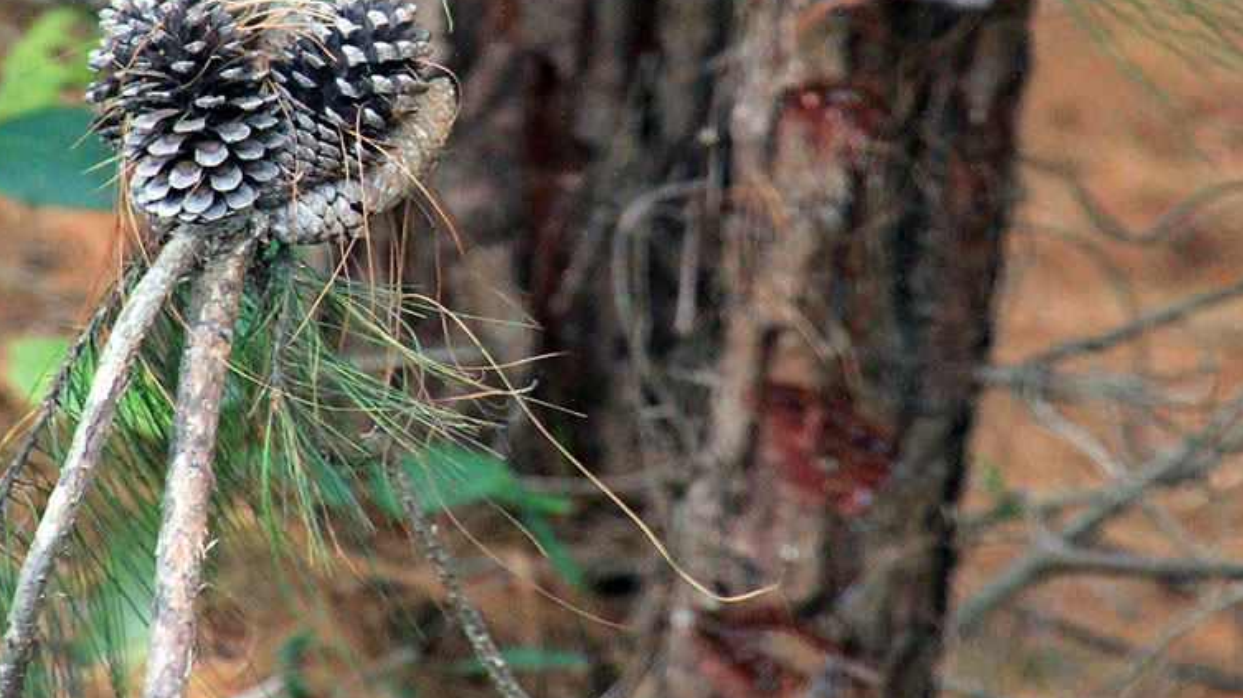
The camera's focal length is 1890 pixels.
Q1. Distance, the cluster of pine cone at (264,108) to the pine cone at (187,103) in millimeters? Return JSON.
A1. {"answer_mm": 26}

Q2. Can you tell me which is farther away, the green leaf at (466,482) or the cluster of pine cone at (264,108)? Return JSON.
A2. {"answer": "green leaf"}

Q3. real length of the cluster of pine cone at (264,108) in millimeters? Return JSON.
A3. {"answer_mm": 117}

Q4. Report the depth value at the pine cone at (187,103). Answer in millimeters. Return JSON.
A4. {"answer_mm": 610}

